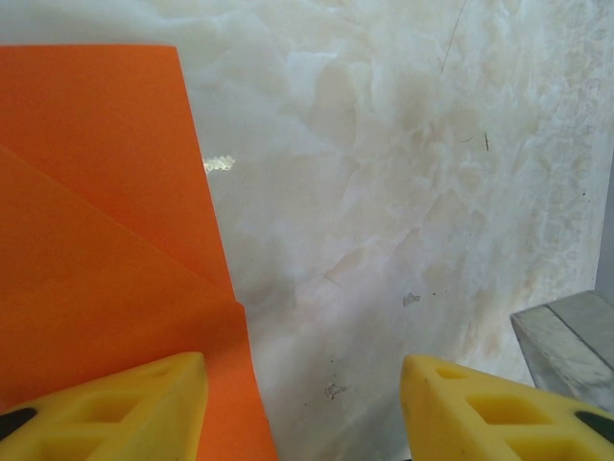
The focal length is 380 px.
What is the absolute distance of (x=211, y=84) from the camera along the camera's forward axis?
0.287ft

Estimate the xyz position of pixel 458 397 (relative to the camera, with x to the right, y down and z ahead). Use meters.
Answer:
(0.029, 0.030, 0.069)

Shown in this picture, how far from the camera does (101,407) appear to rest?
0.235 ft

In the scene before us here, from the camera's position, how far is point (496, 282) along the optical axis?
0.232 metres

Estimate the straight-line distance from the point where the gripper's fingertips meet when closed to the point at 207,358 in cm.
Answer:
2.4

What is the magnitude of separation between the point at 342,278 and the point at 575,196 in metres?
0.318

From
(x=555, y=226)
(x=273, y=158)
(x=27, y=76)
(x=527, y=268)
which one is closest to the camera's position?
(x=27, y=76)

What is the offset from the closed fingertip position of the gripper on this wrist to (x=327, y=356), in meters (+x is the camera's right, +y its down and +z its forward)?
(0.008, 0.008, 0.036)

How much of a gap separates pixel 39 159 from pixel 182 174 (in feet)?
0.087

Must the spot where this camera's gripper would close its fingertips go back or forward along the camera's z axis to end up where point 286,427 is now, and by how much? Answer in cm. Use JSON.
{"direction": "forward", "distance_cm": 2.7}

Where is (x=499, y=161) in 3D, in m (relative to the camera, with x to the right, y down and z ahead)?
(0.110, -0.040, 0.208)

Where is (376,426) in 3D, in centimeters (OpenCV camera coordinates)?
(3.2, 8.1, 15.8)

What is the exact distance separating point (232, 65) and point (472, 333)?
0.197 metres

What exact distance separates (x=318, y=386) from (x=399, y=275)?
2.18 inches

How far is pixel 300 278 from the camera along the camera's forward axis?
4.55 inches

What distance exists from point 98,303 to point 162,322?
0.015 meters

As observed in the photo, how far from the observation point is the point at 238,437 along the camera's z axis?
0.105 meters

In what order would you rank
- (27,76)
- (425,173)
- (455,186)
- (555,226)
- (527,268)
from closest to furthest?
(27,76)
(425,173)
(455,186)
(527,268)
(555,226)

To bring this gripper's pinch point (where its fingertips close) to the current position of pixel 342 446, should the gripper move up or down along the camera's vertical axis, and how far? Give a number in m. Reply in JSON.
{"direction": "down", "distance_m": 0.047}

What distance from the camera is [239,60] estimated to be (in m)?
0.091

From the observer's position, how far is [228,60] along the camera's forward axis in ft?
0.294

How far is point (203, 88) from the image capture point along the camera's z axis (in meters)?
0.086

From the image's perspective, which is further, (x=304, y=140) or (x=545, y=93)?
(x=545, y=93)

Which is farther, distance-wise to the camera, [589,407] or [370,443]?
[370,443]

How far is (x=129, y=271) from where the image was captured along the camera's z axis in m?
0.078

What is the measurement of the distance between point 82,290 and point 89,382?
0.063 ft
